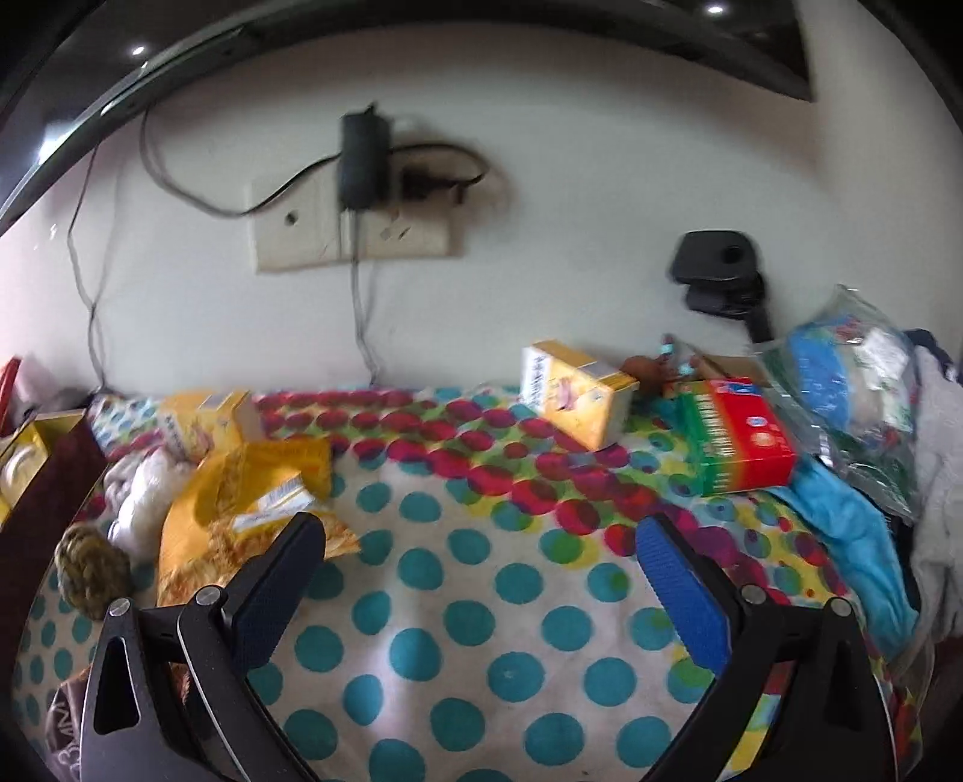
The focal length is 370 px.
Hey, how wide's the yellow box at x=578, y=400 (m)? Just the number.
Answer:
0.059
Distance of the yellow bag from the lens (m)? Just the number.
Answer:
0.155
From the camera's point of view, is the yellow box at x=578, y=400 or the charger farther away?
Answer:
yellow box
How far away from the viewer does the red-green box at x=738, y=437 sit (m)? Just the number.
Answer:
0.208
